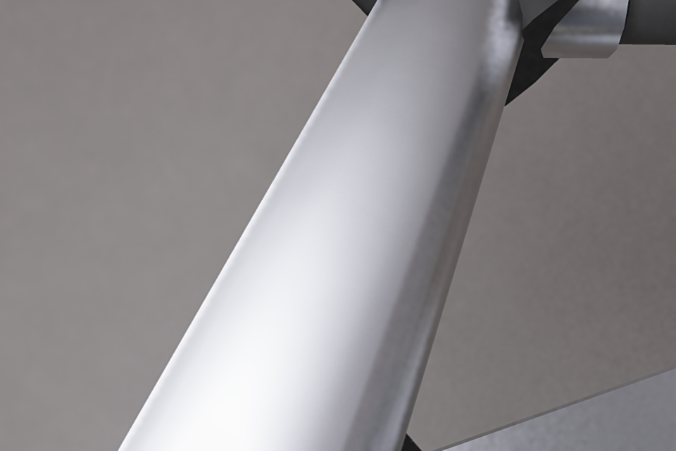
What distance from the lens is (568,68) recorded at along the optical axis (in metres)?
1.41

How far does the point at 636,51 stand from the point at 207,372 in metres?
1.19

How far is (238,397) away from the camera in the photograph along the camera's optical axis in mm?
298

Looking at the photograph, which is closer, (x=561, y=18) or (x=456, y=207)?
(x=456, y=207)

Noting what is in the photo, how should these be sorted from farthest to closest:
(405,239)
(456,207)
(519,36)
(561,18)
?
(561,18) → (519,36) → (456,207) → (405,239)

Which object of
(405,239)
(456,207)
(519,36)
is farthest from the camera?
(519,36)

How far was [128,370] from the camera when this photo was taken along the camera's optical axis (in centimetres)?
127.9

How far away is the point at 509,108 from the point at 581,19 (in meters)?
0.81

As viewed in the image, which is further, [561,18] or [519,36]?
[561,18]

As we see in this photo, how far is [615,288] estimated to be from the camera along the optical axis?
131.5 cm

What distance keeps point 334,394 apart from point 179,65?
3.698 feet

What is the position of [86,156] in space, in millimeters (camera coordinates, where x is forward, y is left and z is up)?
(1361, 272, 75)

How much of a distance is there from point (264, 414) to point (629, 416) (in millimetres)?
393

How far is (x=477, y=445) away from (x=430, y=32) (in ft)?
0.82

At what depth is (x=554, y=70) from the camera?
1404 mm

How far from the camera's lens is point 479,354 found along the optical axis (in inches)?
50.74

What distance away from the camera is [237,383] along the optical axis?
0.30 m

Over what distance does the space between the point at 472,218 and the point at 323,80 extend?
9.01 inches

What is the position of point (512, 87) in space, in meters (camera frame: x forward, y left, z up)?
(0.611, -0.085, 0.067)

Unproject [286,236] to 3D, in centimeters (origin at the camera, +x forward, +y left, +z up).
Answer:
(36.0, 1.5, -0.3)

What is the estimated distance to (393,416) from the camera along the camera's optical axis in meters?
0.33

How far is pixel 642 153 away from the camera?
1.37m

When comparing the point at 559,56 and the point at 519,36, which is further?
the point at 559,56
